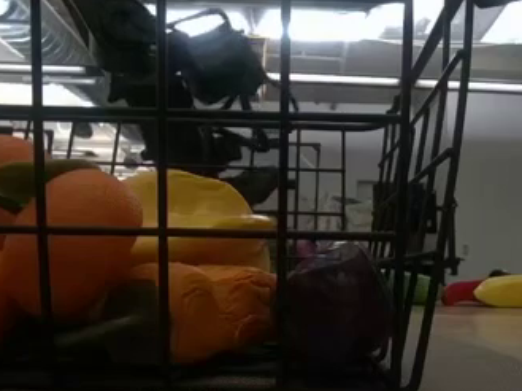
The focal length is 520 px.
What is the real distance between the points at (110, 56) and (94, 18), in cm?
3.4
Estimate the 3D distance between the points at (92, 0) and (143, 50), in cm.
5.7
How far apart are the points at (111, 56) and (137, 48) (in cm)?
2.4
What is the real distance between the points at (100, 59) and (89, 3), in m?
0.052
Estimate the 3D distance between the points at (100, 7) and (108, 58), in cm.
4.4
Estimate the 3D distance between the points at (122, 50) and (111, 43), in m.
0.011
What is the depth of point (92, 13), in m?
0.458
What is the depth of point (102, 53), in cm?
47.6
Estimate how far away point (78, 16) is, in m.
0.468
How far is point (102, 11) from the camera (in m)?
0.461
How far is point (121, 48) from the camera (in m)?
0.470
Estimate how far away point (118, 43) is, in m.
0.469
